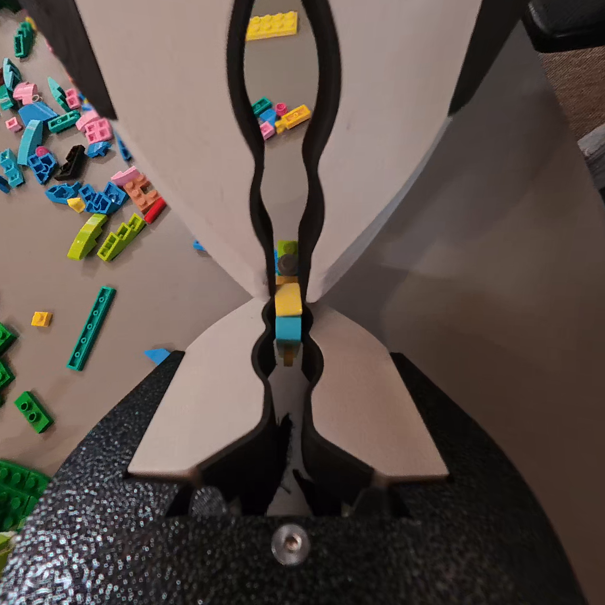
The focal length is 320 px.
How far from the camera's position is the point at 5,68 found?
9.47 inches

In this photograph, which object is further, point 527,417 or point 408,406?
point 527,417

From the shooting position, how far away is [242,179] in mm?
66

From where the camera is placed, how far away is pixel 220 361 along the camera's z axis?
0.089 m

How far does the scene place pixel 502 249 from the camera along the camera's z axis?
0.538 ft

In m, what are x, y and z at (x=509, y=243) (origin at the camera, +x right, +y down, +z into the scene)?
(0.101, -0.028, 0.165)

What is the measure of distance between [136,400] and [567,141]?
23.3 centimetres

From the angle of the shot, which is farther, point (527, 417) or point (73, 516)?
point (527, 417)

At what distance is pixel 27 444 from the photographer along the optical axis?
6.00 inches

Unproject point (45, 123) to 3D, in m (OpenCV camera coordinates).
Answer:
(-0.184, -0.126, 0.226)

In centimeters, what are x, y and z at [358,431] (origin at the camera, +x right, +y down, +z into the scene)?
(1.2, 2.9, 7.1)

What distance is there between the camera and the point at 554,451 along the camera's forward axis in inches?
5.21

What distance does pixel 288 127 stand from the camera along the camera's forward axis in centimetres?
19.9

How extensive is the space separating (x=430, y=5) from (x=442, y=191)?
0.447 feet

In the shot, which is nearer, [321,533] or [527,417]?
[321,533]

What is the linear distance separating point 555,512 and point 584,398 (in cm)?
4.8

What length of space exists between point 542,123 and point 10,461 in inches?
13.02

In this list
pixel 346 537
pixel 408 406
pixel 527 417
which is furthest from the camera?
pixel 527 417

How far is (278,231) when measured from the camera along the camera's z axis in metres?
0.180

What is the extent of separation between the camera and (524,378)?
143 millimetres

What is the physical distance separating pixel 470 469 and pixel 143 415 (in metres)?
0.072

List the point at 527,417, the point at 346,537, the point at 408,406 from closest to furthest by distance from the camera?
1. the point at 346,537
2. the point at 408,406
3. the point at 527,417

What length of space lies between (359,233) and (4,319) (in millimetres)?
216
